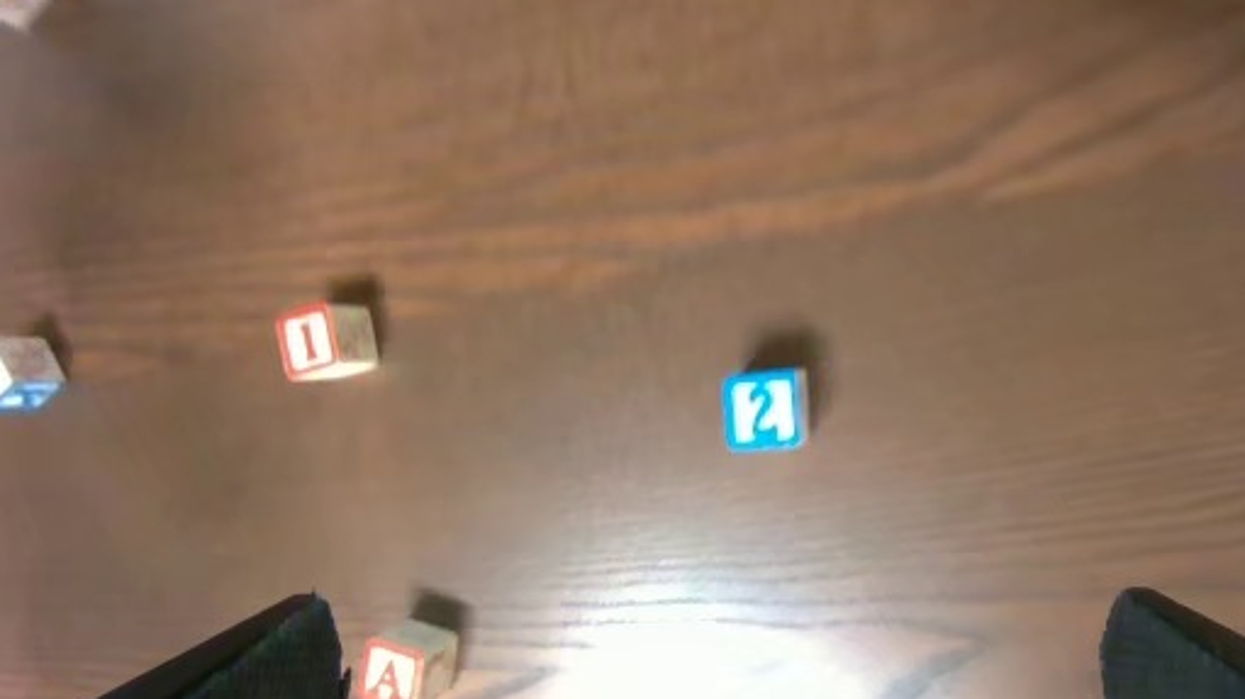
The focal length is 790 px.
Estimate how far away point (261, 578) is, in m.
0.416
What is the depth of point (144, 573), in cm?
43.8
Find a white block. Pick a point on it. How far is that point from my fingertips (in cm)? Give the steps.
Where the fingertips would meet: at (707, 654), depth ≈ 9.5 cm
White block: at (10, 371), depth ≈ 42.3 cm
Ahead = object depth - fingertip depth = 42.3 - 9.5 = 32.8 cm
Right of the fingertips ≈ -37.7 cm
Down from the fingertips ≈ -3.1 cm
Distance = sqrt(ahead^2 + right^2 + down^2) = sqrt(32.8^2 + (-37.7)^2 + (-3.1)^2) = 50.1 cm
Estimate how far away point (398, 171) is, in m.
0.392
